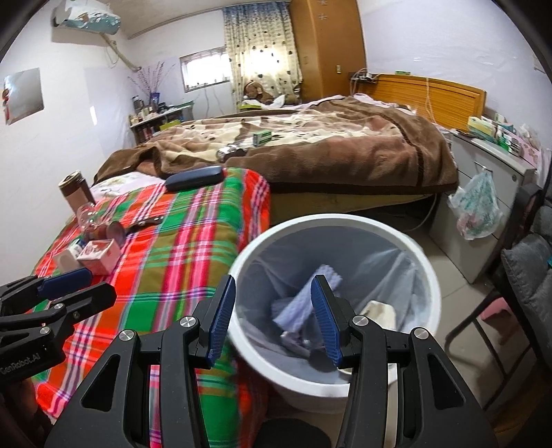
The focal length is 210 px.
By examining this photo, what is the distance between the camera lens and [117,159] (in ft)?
2.768

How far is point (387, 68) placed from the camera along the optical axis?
124.5 centimetres

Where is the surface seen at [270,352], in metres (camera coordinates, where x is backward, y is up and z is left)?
(-0.208, -0.137, 0.000)

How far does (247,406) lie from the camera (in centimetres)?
14.9

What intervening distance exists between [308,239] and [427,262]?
16.7 centimetres

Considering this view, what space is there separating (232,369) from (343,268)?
0.700 feet

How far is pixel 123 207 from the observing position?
0.429 metres

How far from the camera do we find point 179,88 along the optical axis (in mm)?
2104

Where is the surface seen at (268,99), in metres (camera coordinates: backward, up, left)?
(-2.211, 1.552, 0.024)

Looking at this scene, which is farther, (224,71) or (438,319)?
(224,71)

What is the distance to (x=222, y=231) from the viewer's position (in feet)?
0.996

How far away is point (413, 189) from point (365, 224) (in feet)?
2.039

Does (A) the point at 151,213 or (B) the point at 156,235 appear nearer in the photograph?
(B) the point at 156,235

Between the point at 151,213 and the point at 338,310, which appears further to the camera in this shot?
the point at 151,213

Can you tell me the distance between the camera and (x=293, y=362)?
22.1 centimetres

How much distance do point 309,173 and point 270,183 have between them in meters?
0.129

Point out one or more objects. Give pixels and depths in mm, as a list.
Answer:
- pale blue cloth [297,307]: 270 mm
- white trash bin [428,276]: 184 mm

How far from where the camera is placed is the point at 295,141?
33.22 inches
